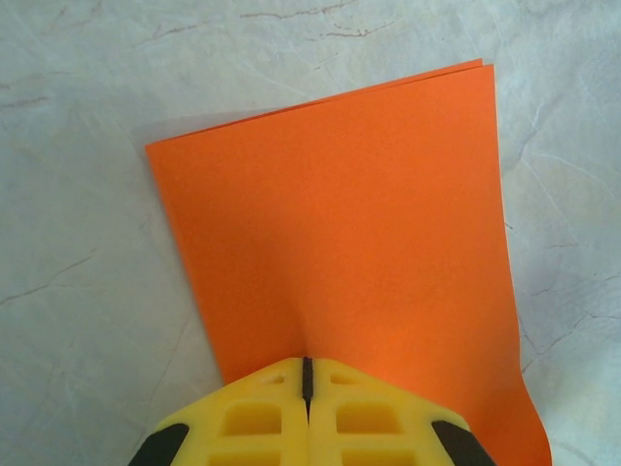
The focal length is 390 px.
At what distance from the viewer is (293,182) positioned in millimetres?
83

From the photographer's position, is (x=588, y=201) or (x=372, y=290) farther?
(x=588, y=201)

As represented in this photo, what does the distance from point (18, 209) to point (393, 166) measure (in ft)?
0.253

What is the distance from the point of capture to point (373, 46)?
0.088 metres

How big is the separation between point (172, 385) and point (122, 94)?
0.057 metres

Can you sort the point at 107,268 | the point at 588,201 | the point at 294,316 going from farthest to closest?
the point at 588,201
the point at 294,316
the point at 107,268

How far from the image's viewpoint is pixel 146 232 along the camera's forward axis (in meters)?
0.071

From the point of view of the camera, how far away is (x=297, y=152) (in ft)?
0.269

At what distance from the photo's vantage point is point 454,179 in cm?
10.8

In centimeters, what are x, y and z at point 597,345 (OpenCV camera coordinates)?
(13.2, 5.2, 17.7)

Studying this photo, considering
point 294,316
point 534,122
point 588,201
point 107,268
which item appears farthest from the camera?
point 588,201

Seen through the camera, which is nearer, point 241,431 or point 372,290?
point 241,431

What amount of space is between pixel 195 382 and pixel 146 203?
3.9cm

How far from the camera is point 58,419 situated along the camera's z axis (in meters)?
0.069

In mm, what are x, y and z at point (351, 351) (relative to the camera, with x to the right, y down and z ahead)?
(11, 31, 101)

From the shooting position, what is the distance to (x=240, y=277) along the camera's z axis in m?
0.081

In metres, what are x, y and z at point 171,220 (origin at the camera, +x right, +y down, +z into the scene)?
(-0.026, -0.002, 0.073)

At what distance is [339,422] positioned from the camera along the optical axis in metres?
0.070

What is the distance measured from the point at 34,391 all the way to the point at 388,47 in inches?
3.96

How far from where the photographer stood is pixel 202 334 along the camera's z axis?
3.15 inches

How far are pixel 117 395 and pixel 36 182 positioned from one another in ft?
0.138

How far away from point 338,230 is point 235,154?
0.030 m

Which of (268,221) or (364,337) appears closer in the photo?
(268,221)
